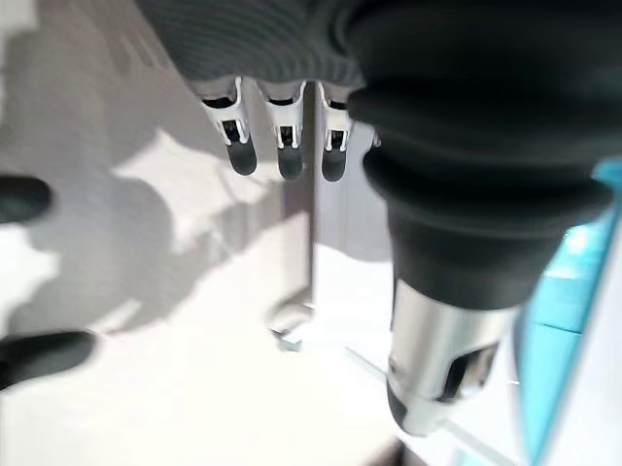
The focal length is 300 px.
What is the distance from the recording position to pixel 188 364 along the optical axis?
60.1 cm

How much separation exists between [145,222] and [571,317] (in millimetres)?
560

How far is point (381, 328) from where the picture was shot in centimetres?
41.4

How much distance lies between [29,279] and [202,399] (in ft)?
1.27

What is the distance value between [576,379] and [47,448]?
724 mm

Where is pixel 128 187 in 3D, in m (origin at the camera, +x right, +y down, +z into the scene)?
(-0.283, -0.107, 0.477)

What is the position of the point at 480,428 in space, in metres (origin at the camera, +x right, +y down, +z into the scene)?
(0.190, 0.189, 0.327)

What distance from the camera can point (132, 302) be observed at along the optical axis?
515 mm

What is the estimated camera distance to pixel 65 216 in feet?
1.44

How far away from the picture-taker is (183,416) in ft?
2.04

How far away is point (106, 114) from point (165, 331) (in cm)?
37.1

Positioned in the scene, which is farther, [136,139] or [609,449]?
[136,139]

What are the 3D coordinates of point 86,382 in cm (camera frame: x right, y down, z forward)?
(-36.7, 21.4, 50.1)

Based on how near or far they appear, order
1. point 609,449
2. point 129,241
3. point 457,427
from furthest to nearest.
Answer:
point 129,241 > point 457,427 > point 609,449

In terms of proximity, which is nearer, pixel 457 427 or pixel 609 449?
pixel 609 449

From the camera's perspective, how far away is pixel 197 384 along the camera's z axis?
62.5 cm

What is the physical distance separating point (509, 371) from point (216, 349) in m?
0.52

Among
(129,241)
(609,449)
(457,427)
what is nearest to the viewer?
(609,449)

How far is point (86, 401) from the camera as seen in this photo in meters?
0.51

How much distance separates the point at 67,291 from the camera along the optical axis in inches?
18.01

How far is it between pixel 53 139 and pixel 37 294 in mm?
223

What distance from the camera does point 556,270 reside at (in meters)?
0.25
